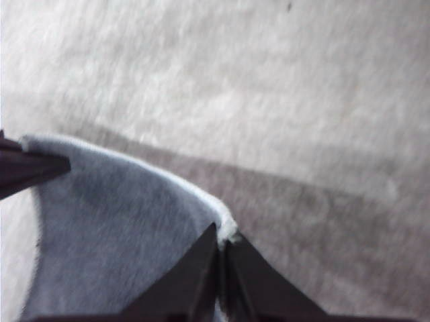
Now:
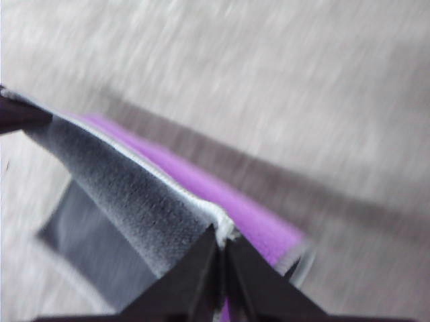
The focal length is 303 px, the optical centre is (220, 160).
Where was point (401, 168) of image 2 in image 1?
out of view
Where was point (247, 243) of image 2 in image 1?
on the gripper
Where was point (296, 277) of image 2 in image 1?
out of view
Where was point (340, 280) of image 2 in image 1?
out of view
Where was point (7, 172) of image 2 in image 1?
out of view
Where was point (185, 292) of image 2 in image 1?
on the gripper
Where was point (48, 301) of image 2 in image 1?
out of view
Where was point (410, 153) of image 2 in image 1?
out of view
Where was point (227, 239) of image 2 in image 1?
on the gripper
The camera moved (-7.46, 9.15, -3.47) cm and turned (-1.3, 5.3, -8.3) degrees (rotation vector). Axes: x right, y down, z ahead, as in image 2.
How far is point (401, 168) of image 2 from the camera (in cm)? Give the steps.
Match in image 1: out of view, so can't triangulate
Depth by eye ≈ 14.4 cm
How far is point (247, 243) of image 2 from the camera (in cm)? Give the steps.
Match in image 1: it moves with the camera, so can't triangulate
Depth by eye ≈ 10.3 cm
